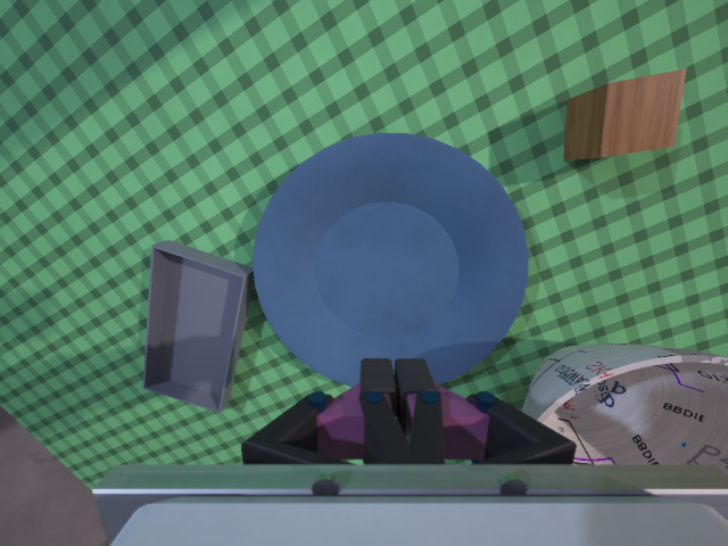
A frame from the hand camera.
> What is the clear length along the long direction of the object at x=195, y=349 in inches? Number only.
4.7
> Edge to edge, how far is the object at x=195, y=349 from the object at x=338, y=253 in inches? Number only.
0.3
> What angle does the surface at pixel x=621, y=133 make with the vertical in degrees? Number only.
90
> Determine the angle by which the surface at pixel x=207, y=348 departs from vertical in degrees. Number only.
90
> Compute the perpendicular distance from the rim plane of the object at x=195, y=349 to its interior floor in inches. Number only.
0.5
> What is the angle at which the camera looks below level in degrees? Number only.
70
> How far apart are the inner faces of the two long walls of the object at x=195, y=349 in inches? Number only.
2.4
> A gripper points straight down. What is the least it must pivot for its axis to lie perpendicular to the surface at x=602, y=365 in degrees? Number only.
70
